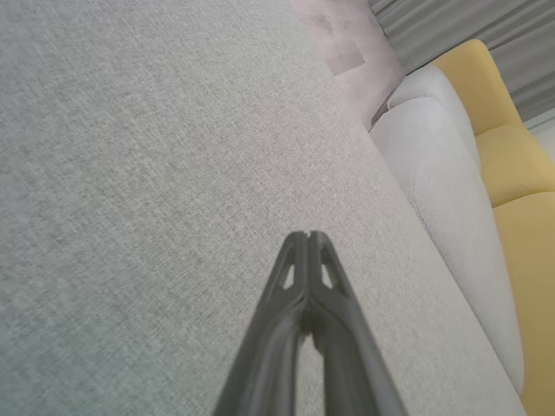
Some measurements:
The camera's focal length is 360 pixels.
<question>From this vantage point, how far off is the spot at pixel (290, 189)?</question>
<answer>227mm</answer>
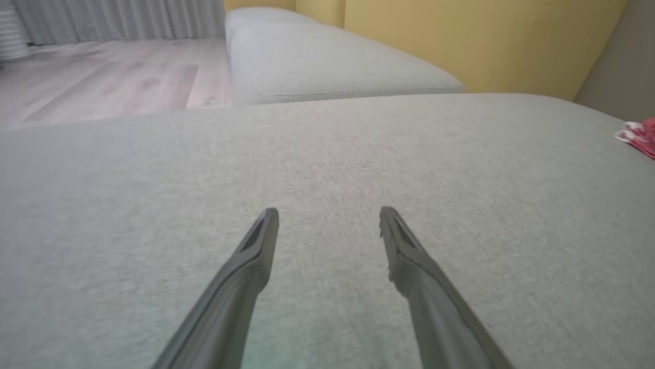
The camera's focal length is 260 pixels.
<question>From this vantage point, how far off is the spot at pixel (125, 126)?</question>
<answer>269mm</answer>
